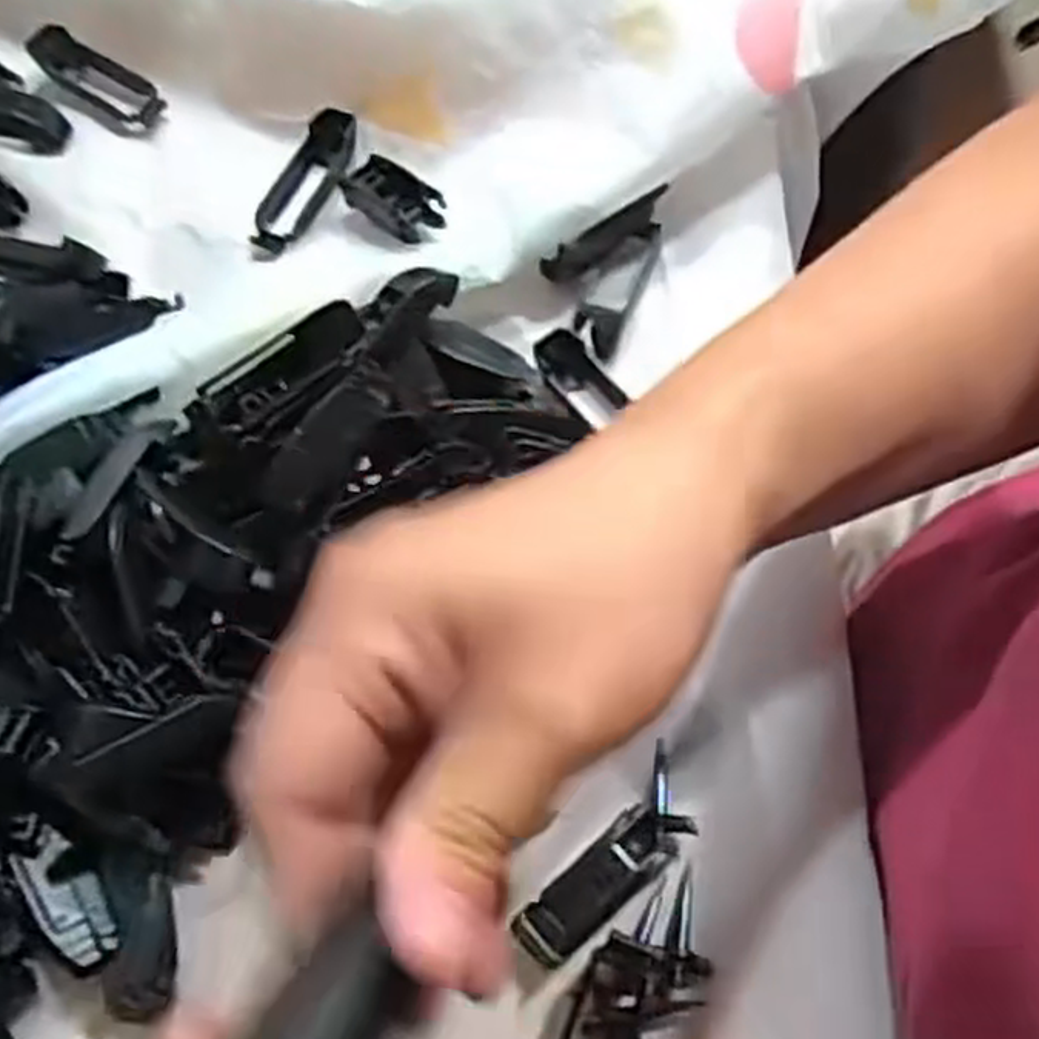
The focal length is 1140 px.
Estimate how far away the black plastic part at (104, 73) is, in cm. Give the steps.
Edge pixels: (32, 35), (159, 121)
Real span ≈ 5.8 cm
Apparent span = √((159 − 32)² + (121 − 35)²) = 153 px
Depth = focal length × real span / apparent span = 1140 × 5.8 / 153 = 43.2 cm
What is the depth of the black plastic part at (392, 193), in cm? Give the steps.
Edge pixels: (355, 169), (441, 229)
Real span ≈ 3.6 cm
Apparent span = √((441 − 355)² + (229 − 169)²) = 105 px
Depth = focal length × real span / apparent span = 1140 × 3.6 / 105 = 39.1 cm
